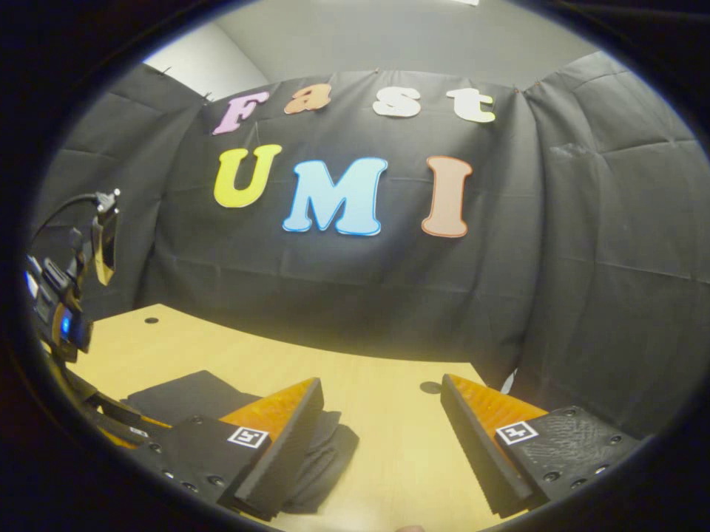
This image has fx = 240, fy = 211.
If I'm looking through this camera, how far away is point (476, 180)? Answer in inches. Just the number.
28.6
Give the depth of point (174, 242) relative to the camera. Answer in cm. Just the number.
101.1
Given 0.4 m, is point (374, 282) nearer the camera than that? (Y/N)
N
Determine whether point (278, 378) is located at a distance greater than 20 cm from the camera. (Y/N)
Y
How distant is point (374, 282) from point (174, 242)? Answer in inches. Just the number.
41.6
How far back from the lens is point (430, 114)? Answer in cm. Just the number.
75.0
